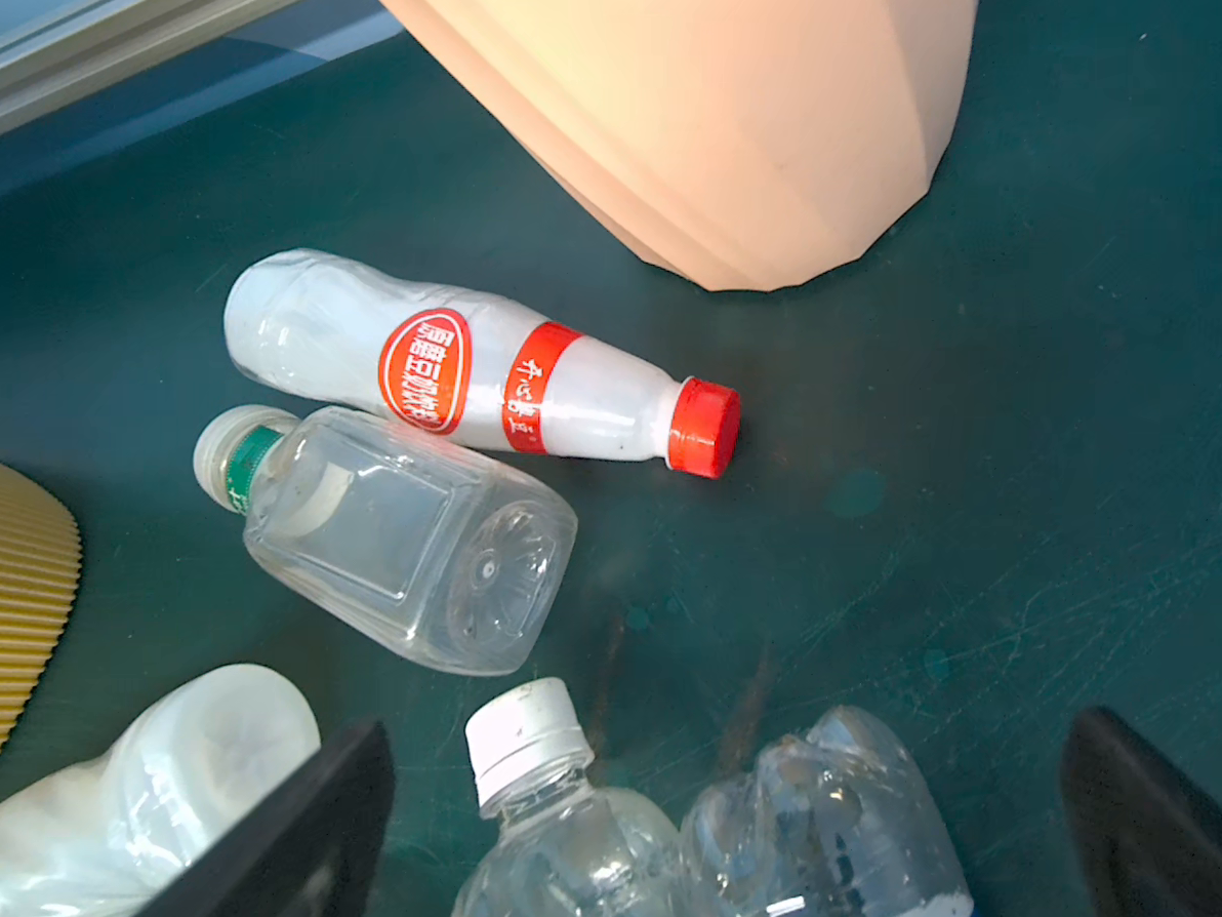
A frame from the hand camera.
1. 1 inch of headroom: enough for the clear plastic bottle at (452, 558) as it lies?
no
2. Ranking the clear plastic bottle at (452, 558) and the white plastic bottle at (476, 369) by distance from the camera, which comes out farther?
white plastic bottle
